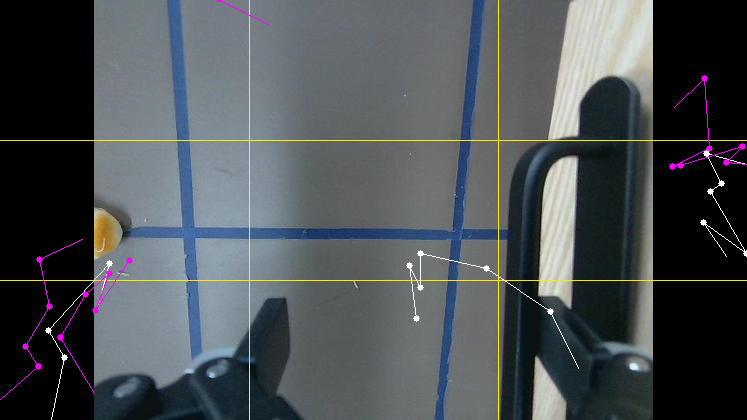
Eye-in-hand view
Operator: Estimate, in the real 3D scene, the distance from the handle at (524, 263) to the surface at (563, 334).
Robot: approx 2.5 centimetres
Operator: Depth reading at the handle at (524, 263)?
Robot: Close to 13.4 centimetres.
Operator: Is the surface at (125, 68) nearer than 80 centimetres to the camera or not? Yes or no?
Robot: yes
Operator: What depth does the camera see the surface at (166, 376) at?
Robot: About 38.3 centimetres.
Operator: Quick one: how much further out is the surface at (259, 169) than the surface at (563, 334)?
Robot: The surface at (259, 169) sits 22.5 centimetres further back.
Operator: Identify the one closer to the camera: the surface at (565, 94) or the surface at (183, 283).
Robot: The nearer one is the surface at (565, 94).
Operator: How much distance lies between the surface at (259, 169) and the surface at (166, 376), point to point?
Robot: Around 21.8 centimetres, point to point.
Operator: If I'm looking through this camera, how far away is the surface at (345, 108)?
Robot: Roughly 34.0 centimetres from the viewpoint.
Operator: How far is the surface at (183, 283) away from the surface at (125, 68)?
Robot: My estimate is 18.3 centimetres.
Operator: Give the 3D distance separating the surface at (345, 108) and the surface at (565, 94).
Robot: Just about 18.7 centimetres.
